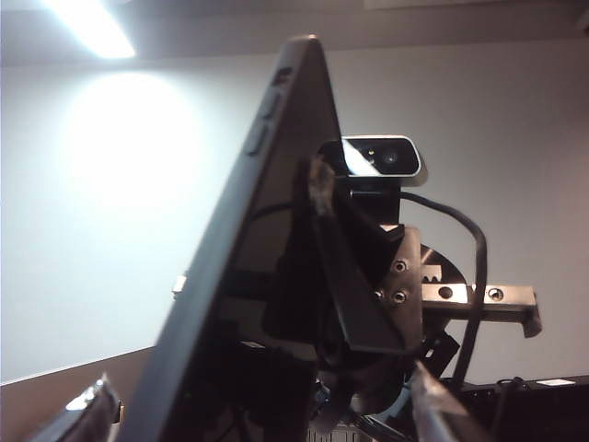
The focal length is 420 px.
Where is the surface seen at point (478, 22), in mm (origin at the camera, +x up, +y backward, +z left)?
(967, -2037, -852)

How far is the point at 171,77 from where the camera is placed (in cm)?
208.6

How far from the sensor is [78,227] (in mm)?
1989

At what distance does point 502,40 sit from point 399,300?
2237mm

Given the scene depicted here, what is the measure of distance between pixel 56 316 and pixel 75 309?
3.67 inches

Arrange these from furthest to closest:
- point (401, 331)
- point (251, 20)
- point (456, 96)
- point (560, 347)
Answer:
point (251, 20)
point (456, 96)
point (560, 347)
point (401, 331)

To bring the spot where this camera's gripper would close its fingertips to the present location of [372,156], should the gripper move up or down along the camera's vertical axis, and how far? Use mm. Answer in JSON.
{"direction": "up", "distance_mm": 78}

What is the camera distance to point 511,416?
0.27m

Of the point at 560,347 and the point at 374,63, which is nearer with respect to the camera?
the point at 560,347

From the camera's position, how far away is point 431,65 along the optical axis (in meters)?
1.97

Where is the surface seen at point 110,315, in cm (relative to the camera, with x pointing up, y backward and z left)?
(-42.9, -192.8, 87.9)

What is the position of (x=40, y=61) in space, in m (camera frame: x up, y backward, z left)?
(0.825, -2.150, 1.346)

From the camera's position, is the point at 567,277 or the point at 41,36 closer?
the point at 567,277

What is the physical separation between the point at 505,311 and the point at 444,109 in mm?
1896

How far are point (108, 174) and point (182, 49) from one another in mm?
730

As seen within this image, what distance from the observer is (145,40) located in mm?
2142

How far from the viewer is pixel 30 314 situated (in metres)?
1.96

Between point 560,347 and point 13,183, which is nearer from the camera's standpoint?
point 560,347

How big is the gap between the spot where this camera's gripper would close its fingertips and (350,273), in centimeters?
7.3

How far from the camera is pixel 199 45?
2.12 meters

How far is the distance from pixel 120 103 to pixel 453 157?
5.296 feet

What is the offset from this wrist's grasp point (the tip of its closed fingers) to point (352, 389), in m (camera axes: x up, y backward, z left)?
(-0.051, -0.127, -0.036)

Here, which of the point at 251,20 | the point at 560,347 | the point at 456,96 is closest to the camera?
the point at 560,347

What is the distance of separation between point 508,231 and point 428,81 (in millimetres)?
772

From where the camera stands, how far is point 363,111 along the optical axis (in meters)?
1.94

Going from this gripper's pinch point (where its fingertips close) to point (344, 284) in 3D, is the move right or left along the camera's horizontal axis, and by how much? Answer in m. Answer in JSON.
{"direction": "right", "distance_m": 0.026}

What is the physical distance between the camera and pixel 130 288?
76.32 inches
